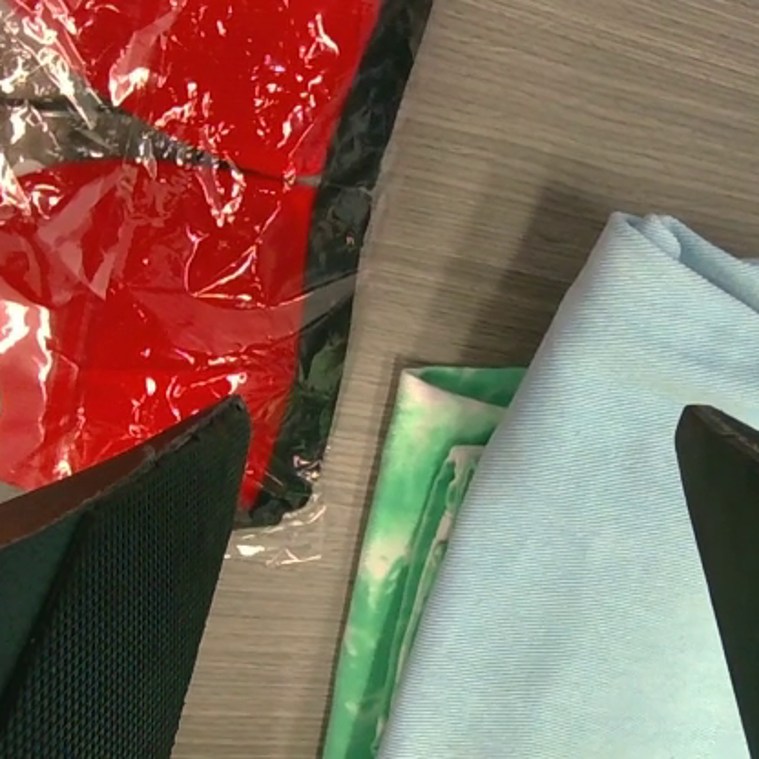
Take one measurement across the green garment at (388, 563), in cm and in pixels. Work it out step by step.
True size: about 14.8 cm
Opposite edges: (330, 713), (465, 368)
Apparent size = sqrt((465 - 330)^2 + (713 - 368)^2) = 370 px
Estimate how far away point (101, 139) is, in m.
0.19
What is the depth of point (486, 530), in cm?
22.9
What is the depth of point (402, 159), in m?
0.25
